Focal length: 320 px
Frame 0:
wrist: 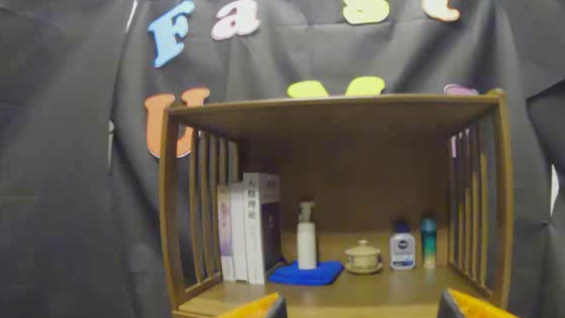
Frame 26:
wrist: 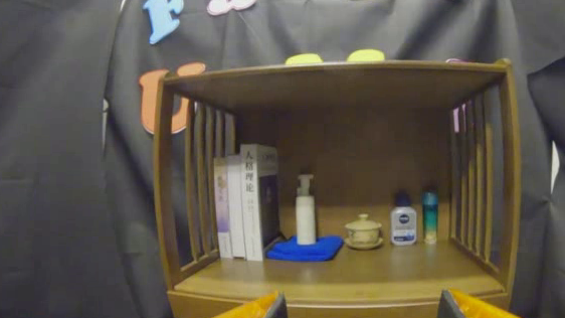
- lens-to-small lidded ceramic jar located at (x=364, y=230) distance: 66.7cm
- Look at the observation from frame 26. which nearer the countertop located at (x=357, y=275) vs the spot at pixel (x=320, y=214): The countertop located at (x=357, y=275)
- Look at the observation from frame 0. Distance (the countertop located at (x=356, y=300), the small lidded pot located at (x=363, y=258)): 16.2cm
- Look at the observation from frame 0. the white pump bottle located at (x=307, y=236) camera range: 74.0cm
